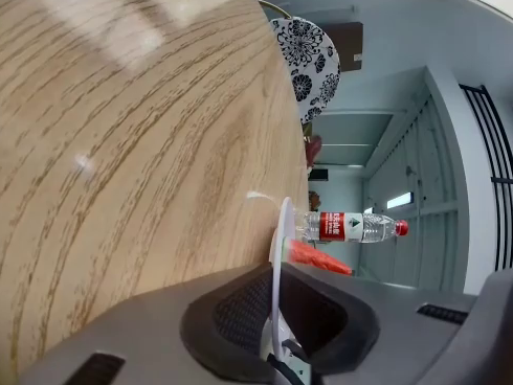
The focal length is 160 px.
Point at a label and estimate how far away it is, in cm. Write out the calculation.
Location: (337, 226)
Edge pixels: (341, 212), (341, 240)
Size in pixels = 240 - 212 = 28 px
True size ~ 5.4 cm
Depth = focal length * true size / size in pixels = 160 * 5.4 / 28 = 30.9 cm
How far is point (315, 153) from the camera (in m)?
3.88
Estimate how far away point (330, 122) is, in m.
3.17
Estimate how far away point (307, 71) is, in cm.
48.0
